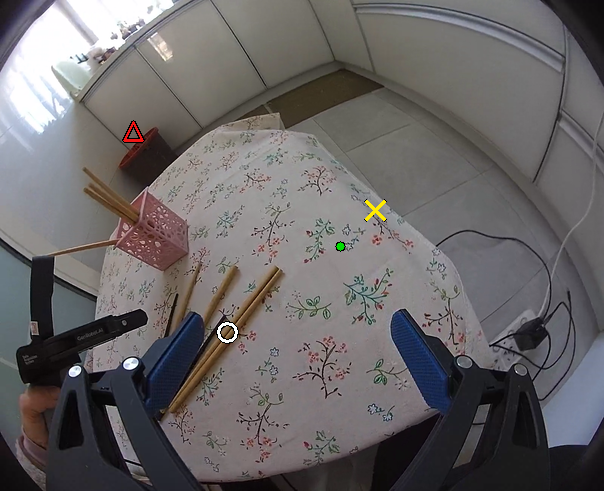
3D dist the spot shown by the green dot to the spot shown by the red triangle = 1279 mm.
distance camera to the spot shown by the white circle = 234 mm.
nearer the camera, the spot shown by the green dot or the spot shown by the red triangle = The spot shown by the green dot.
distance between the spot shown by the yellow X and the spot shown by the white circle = 216 mm.
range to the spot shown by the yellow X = 256 mm.
